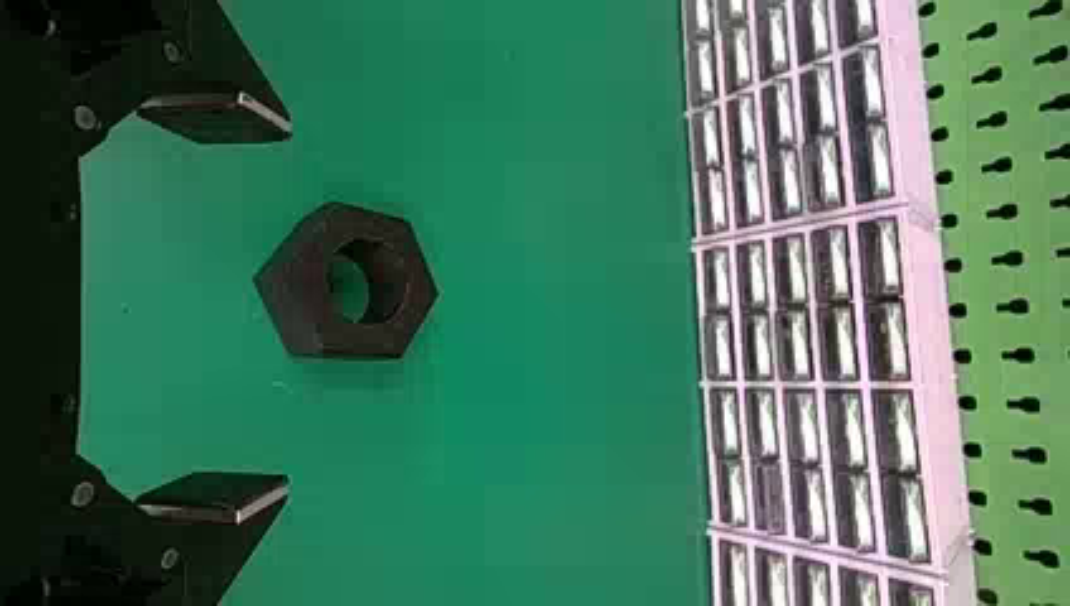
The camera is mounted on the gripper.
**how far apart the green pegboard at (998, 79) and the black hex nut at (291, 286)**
~728 millimeters.

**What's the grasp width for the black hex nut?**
~100 millimeters.

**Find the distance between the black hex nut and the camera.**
~289 millimeters.

